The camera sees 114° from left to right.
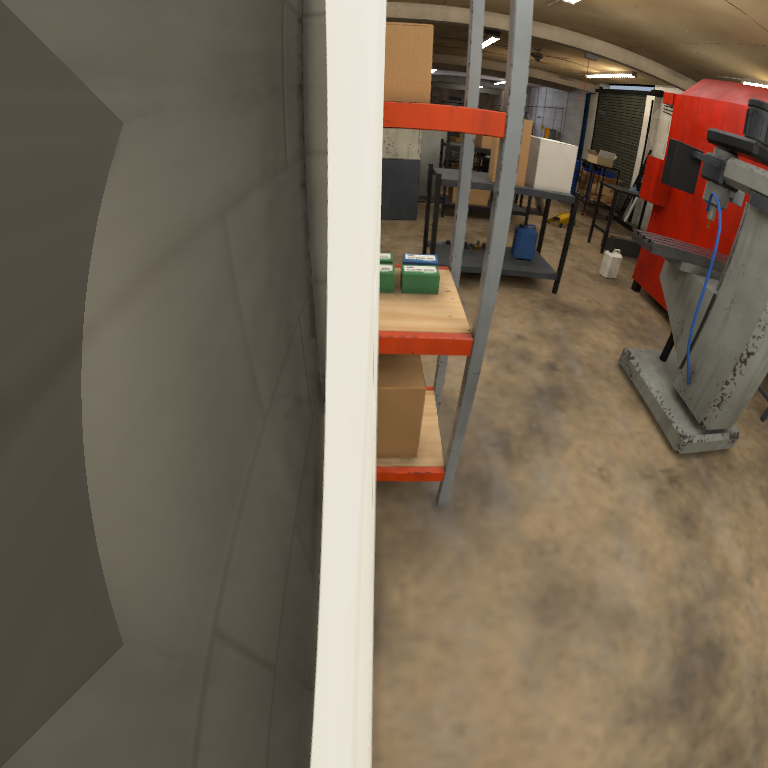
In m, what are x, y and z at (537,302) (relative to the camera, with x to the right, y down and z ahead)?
(1.301, -0.691, 3.042)

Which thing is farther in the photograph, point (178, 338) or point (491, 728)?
point (491, 728)

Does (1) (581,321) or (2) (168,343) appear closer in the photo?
(2) (168,343)

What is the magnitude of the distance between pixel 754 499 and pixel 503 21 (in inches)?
209.82

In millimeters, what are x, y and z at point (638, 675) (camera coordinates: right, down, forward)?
(961, 1101, 929)

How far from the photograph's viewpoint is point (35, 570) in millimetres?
86

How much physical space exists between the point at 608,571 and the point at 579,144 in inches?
403.56

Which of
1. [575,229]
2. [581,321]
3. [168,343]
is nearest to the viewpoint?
[168,343]

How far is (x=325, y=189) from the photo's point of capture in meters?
0.55

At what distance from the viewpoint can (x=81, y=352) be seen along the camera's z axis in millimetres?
124

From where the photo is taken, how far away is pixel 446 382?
2.21 metres

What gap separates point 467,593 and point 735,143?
2.62 meters

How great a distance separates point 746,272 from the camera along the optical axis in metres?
1.27

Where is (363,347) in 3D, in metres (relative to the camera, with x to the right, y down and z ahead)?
(-0.004, -0.006, 0.067)

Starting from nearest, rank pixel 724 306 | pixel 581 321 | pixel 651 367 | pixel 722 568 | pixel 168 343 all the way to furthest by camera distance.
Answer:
pixel 168 343
pixel 722 568
pixel 724 306
pixel 651 367
pixel 581 321

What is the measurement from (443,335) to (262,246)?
2.384 ft

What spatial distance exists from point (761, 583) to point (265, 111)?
2519mm

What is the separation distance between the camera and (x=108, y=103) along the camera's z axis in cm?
10.7

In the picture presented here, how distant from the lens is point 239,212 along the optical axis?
293 millimetres

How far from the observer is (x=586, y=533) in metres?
1.45

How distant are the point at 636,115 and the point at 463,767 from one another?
936.5cm

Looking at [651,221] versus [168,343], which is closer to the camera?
[168,343]

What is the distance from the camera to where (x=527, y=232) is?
10.029 ft
